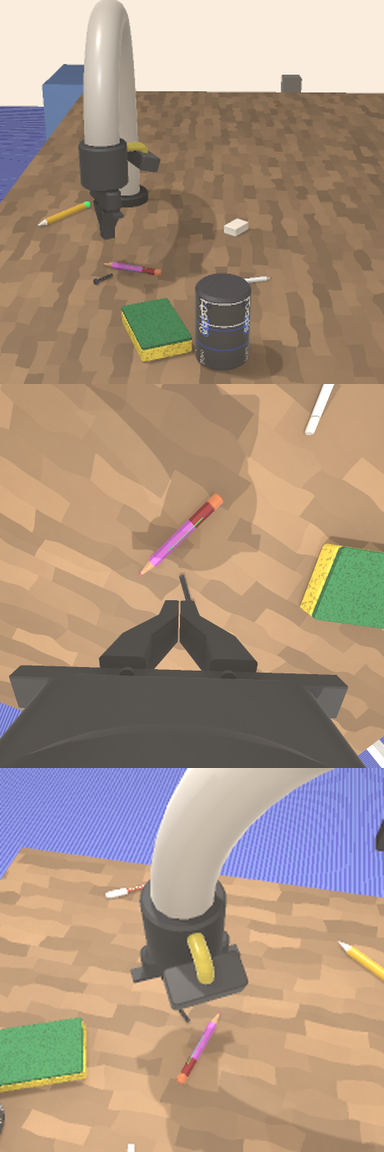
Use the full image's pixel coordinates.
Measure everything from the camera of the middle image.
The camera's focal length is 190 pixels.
A string stretched from the spot at pixel [86, 505] to the bolt located at [185, 588] would measure 12.4 cm.
The distance separating the sponge located at [371, 589] and the pencil located at [183, 533] is roughly 18.1 cm.
Measured from the camera, the bolt located at [185, 588] is 19.2 cm away.
The camera sees the sponge located at [371, 589] at a depth of 18.4 cm.
Seen from the camera, the spot at pixel [86, 505] lies at a depth of 16.7 cm.
The z-distance from the camera to the pencil located at [183, 533] is 17.1 cm.
From the spot at pixel [158, 557] to the spot at pixel [346, 509] it is 18.3 cm.
